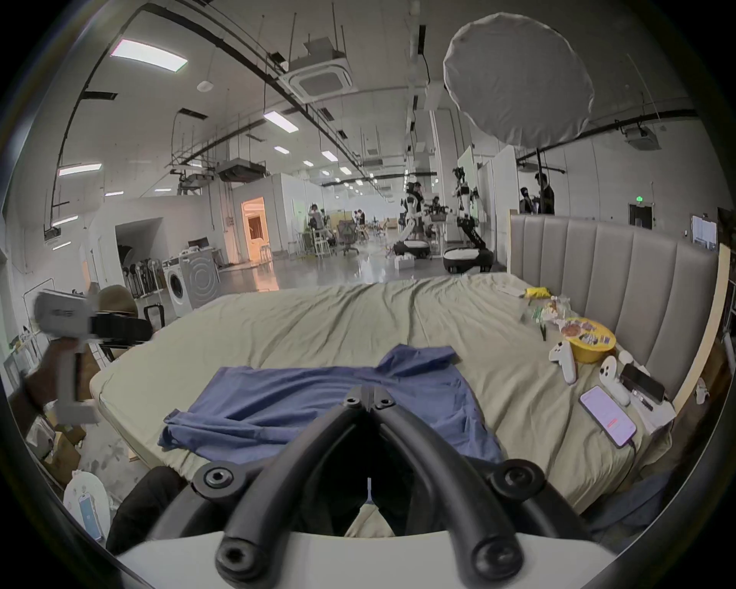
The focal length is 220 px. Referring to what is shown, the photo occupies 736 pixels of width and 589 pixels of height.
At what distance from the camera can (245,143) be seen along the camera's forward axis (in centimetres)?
553.7

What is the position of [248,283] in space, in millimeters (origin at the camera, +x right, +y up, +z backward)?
(-2523, 235, -4126)

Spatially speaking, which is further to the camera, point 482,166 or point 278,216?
point 278,216

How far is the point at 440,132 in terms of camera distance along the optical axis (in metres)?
4.818

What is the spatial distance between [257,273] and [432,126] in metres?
6.378

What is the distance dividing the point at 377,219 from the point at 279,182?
3652mm

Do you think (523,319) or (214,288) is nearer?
(523,319)

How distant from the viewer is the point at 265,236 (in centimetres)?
716.7

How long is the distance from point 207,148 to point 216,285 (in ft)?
15.065

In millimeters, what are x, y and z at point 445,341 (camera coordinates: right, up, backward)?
(221, -133, -587)

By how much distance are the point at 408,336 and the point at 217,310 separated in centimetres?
109.0

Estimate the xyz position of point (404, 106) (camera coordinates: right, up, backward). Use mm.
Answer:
(1207, 6216, -5332)

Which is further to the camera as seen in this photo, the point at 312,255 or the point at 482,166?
the point at 312,255

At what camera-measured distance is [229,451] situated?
278 mm

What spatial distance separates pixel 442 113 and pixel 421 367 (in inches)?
275.90

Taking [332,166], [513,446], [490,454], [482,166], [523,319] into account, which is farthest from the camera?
[332,166]

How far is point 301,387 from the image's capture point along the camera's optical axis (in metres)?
0.462

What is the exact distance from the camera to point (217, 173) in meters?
5.288

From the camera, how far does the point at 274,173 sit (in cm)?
687.2

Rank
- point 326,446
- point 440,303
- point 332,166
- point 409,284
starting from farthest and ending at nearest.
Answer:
point 332,166 → point 409,284 → point 440,303 → point 326,446

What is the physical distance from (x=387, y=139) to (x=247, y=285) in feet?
23.025

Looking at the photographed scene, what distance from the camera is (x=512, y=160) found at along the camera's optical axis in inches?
78.52

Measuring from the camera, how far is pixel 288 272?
180.63 inches
